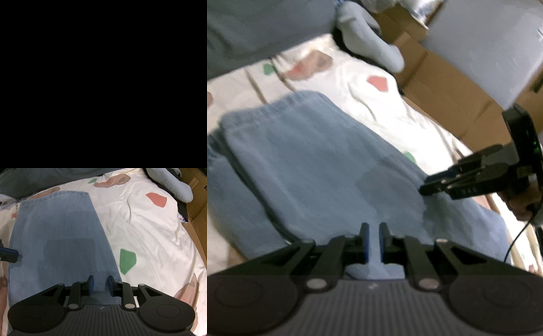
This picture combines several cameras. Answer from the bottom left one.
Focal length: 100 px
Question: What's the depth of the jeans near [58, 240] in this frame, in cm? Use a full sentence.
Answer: The depth of the jeans near [58, 240] is 17.2 cm.

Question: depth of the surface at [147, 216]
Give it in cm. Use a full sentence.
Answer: Along the camera's viewing axis, the surface at [147, 216] is 22.5 cm out.

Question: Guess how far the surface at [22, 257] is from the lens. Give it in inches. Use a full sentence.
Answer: In this image, the depth of the surface at [22, 257] is roughly 6.2 in.

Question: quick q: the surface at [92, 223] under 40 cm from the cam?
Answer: Yes.

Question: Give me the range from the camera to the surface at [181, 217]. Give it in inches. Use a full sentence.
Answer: The surface at [181, 217] appears at a camera distance of 10.3 in.

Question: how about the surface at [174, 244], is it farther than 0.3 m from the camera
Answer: No.

